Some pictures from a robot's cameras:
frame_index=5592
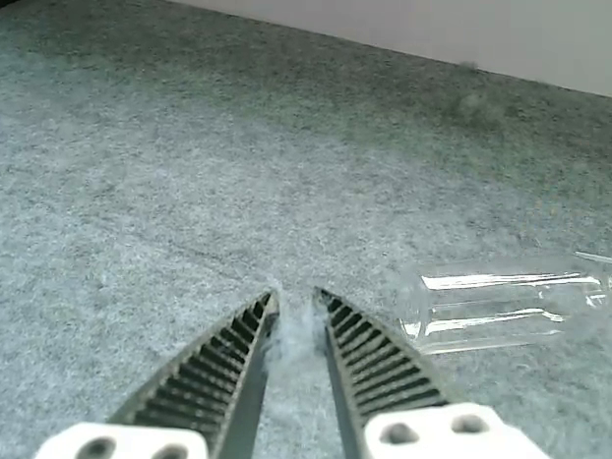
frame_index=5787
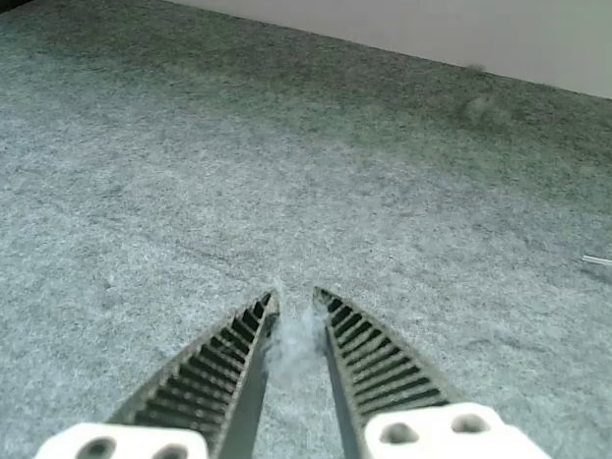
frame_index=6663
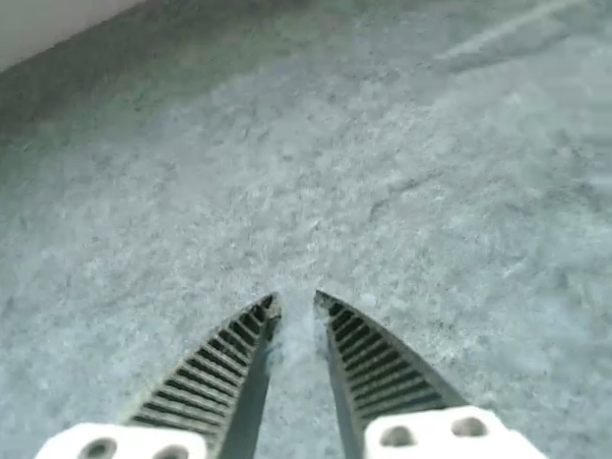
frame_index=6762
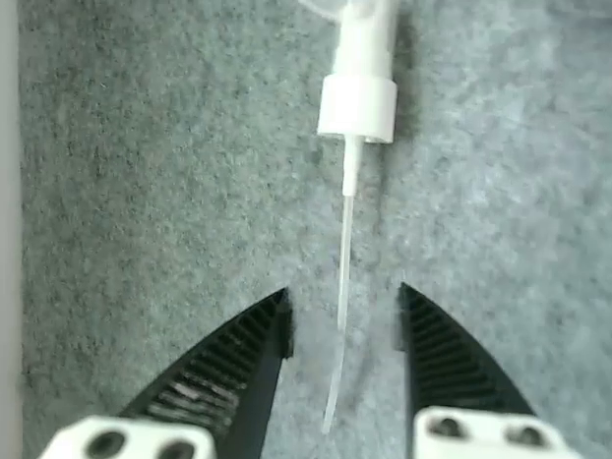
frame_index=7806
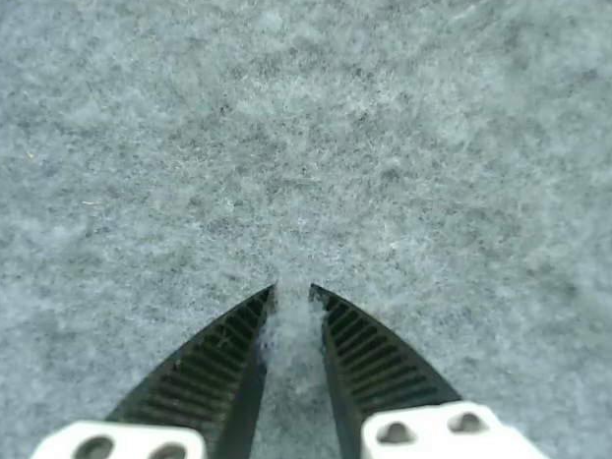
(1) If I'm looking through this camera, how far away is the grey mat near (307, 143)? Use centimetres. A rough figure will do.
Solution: ~13 centimeters.
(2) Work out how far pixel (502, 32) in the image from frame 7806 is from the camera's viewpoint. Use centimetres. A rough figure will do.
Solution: ~13 centimeters.
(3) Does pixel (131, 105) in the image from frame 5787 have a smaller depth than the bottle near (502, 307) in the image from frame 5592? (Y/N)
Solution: N.
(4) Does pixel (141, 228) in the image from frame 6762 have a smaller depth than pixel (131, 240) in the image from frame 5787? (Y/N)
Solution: Y.
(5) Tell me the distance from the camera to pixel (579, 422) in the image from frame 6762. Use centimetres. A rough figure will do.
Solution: ~13 centimeters.
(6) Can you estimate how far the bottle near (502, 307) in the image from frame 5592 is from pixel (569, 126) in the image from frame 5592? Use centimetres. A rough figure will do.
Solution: ~20 centimeters.
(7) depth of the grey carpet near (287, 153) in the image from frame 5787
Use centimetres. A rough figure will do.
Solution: ~32 centimeters.
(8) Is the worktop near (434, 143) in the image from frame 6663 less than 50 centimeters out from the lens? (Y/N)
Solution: Y.
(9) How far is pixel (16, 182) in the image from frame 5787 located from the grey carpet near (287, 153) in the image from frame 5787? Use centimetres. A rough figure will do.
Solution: ~18 centimeters.
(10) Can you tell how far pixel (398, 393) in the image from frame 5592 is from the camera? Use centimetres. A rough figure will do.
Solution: ~9 centimeters.
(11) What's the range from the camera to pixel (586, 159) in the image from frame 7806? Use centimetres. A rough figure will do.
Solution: ~13 centimeters.
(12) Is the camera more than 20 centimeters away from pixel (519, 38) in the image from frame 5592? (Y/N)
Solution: Y.
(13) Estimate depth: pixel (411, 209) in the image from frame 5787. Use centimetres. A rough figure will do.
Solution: ~28 centimeters.
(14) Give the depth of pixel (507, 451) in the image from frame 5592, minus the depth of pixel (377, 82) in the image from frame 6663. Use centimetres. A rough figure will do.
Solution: -19 centimeters.
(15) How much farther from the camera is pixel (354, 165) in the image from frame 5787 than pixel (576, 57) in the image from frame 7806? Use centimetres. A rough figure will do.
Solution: 18 centimeters.
